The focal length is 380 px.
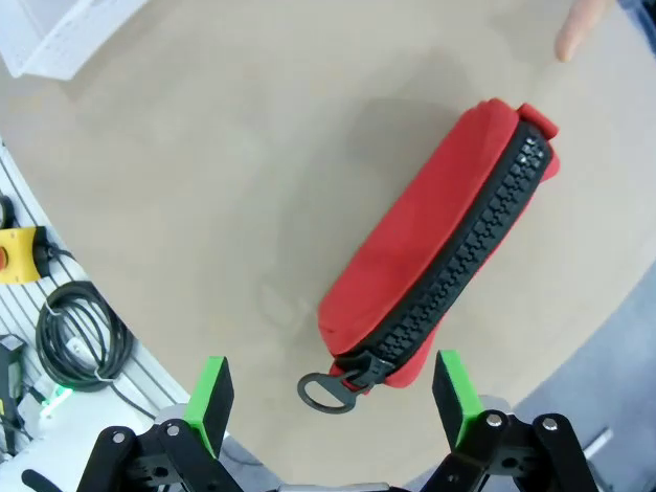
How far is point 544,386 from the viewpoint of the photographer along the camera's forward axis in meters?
1.270

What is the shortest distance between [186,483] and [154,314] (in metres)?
0.253

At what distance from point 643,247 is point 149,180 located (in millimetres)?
475

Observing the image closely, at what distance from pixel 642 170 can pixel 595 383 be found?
4.747 ft

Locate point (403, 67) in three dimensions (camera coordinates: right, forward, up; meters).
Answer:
(0.059, 0.274, 0.141)

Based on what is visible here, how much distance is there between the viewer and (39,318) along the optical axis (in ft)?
1.328

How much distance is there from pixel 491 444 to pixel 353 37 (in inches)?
11.35

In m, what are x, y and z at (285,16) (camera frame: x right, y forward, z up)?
(-0.034, 0.268, 0.186)

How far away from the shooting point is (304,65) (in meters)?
0.274

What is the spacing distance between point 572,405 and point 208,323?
1626 millimetres

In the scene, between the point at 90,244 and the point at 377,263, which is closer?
the point at 377,263

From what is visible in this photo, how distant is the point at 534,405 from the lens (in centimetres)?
128.2

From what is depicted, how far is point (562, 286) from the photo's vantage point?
0.299 m

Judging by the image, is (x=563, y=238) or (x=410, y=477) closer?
(x=563, y=238)

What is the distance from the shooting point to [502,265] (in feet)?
0.971

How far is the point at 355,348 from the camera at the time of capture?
8.45 inches

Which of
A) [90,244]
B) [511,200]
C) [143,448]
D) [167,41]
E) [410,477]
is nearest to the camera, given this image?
[143,448]

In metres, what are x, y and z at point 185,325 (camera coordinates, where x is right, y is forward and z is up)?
(-0.120, 0.300, -0.066)

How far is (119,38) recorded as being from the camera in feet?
0.875

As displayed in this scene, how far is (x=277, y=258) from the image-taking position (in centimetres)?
29.4

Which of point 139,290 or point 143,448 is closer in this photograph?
point 143,448

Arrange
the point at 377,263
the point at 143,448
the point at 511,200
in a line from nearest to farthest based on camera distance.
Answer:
1. the point at 143,448
2. the point at 511,200
3. the point at 377,263

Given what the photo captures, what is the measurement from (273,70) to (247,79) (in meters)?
0.022
